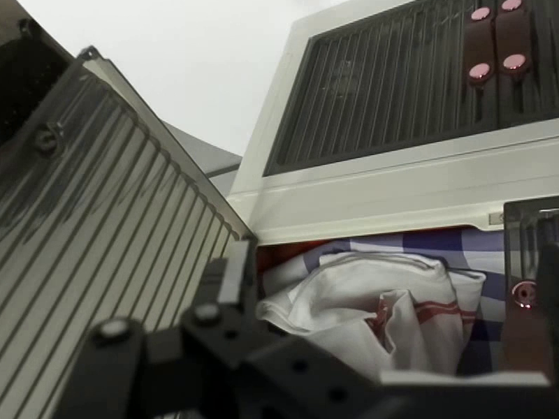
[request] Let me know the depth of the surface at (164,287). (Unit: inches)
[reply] 13.1 in
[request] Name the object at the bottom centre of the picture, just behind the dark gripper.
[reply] It is a crumpled white cloth with red stripes.
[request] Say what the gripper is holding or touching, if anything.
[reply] Nothing clearly visible
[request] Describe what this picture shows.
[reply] A dark gripper reaches toward an open storage compartment with a pale frame and ribbed, see-through dark doors, holding a white cloth with red stripes and a blue-and-white checked cloth.
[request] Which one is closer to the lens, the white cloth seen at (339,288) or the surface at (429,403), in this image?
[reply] The surface at (429,403)
